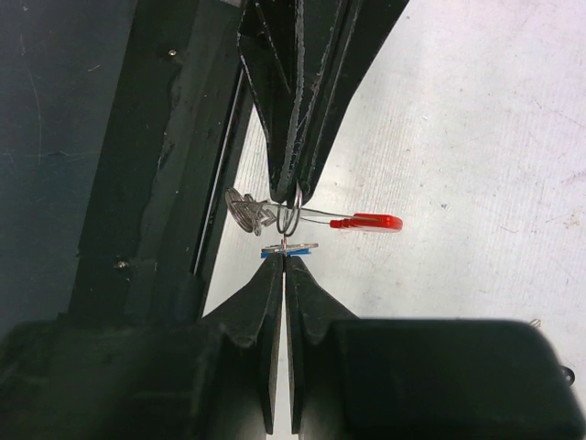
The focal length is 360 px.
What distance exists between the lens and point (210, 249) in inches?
15.72

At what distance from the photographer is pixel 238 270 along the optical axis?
1.287 feet

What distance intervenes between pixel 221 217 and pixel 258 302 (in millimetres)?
315

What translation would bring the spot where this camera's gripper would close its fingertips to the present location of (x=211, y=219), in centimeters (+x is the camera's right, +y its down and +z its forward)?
(-8.5, -1.8, 25.1)

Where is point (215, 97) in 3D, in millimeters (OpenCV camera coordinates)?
(-85, -136, 404)

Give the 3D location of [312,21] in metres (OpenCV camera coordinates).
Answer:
(0.007, -0.061, 0.111)

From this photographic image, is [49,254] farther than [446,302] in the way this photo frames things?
Yes

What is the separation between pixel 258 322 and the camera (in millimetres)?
79

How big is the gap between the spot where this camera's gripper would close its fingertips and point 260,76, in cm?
7.9

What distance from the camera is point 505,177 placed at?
371 mm

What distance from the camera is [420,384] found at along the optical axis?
1.19 inches

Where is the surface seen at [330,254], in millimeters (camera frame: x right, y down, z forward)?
(41, 38, 383)

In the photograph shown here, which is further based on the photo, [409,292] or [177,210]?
[177,210]

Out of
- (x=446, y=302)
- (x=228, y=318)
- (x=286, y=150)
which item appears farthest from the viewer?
(x=446, y=302)

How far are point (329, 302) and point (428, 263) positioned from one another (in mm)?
311

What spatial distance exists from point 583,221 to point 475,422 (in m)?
0.439

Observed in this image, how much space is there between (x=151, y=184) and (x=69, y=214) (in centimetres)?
10.4

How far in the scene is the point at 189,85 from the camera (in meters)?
0.405

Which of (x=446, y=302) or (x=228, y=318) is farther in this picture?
(x=446, y=302)

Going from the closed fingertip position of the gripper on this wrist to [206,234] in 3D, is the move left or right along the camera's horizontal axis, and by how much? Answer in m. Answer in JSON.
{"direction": "left", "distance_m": 0.091}

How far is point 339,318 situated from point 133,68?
42.8 cm

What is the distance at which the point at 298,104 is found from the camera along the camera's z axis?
122mm

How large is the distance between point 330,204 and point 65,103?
330mm

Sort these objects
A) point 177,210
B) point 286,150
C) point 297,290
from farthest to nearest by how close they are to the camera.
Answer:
1. point 177,210
2. point 286,150
3. point 297,290

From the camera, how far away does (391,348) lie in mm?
32

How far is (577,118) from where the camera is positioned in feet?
1.207

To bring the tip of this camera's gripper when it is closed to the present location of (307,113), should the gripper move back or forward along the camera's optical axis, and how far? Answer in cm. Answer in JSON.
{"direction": "back", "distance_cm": 2.6}
